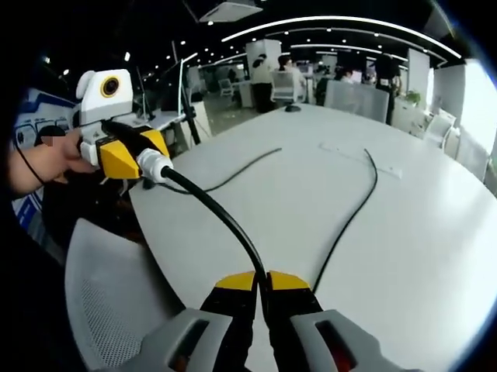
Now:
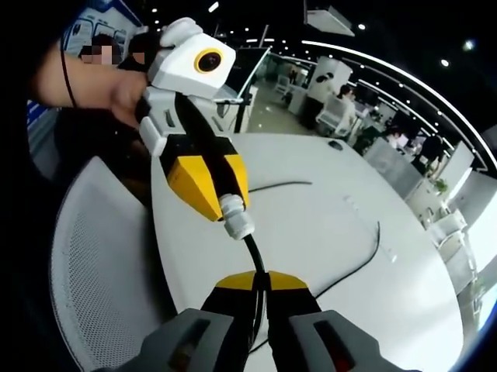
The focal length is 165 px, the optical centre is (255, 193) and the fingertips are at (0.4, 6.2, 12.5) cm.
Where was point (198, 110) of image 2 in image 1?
[117, 122]
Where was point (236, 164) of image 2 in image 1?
[151, 135]
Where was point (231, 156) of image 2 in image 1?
[146, 132]
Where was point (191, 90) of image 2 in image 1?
[110, 113]
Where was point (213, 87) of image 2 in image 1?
[125, 102]
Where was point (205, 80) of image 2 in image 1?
[115, 101]
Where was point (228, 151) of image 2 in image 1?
[144, 130]
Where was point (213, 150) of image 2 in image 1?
[130, 135]
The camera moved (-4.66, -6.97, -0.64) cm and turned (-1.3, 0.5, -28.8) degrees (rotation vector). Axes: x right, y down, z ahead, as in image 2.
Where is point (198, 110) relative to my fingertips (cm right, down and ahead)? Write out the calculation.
Match in image 1: (117, 122)
Lens distortion: too large to triangulate
Depth ≈ 14.8 cm
Right of the camera ≈ -6.0 cm
Down from the camera ≈ -8.6 cm
Offset = (right, down, depth) − fingertips = (-6.0, -8.6, 14.8) − (0.4, 6.2, 12.5) = (-6.4, -14.8, 2.3) cm
Between the fingers? no
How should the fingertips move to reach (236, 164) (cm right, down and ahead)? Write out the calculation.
Match in image 1: (151, 135)
Lens distortion: too large to triangulate
Depth ≈ 13.3 cm
Right of the camera = (x − centre x) × depth / focal length = (236 − 255) × 13.3 / 165 = -1.5 cm
Down from the camera = (y − centre y) × depth / focal length = (164 − 193) × 13.3 / 165 = -2.3 cm
Offset = (right, down, depth) − fingertips = (-1.5, -2.3, 13.3) − (0.4, 6.2, 12.5) = (-1.9, -8.5, 0.8) cm
Between the fingers? no
